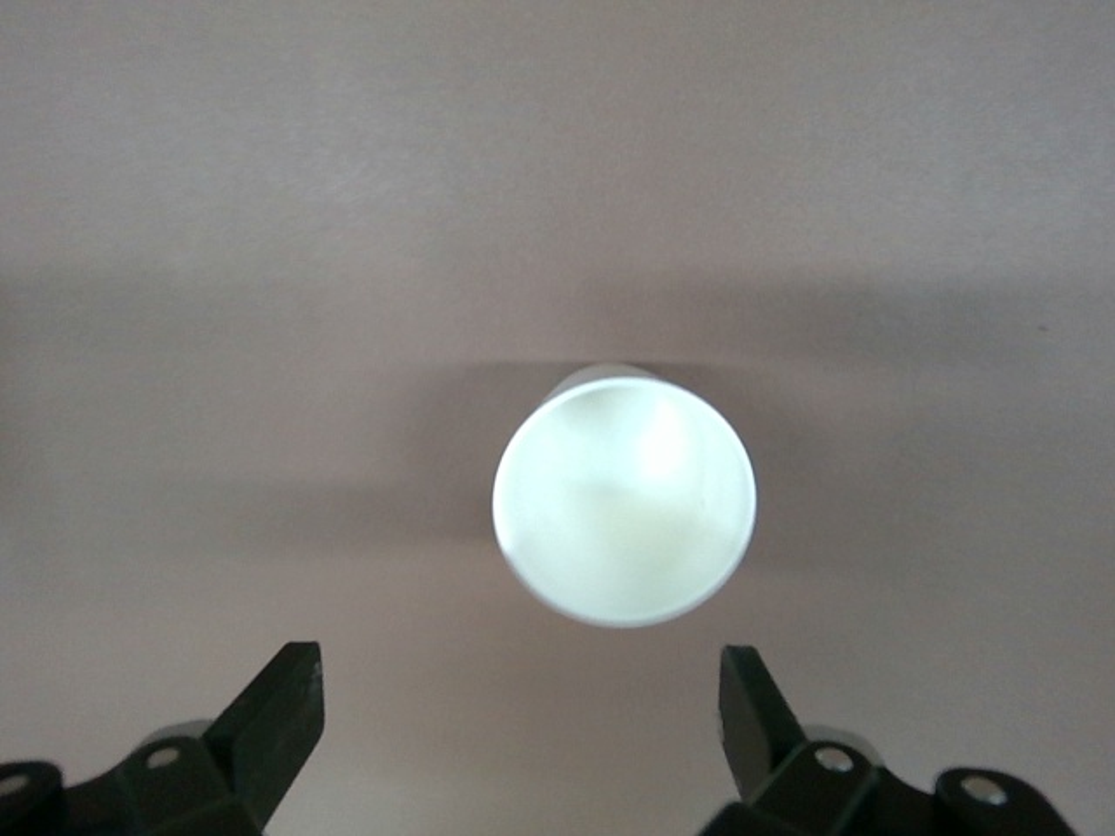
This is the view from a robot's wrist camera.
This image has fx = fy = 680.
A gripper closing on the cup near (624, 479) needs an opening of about 74 mm.
